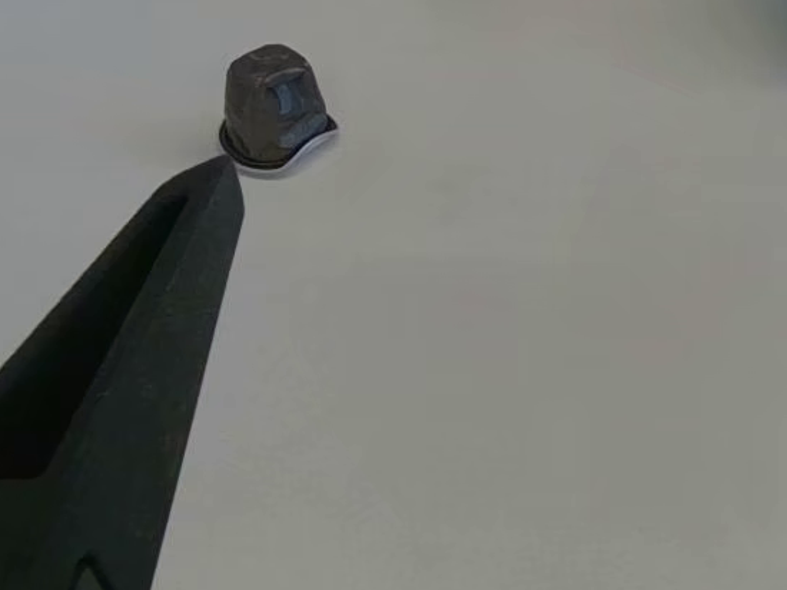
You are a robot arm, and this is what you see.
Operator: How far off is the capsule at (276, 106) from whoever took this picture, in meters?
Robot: Approximately 0.270 m.
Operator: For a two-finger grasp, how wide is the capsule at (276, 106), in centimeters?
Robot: Probably around 3.3 cm.
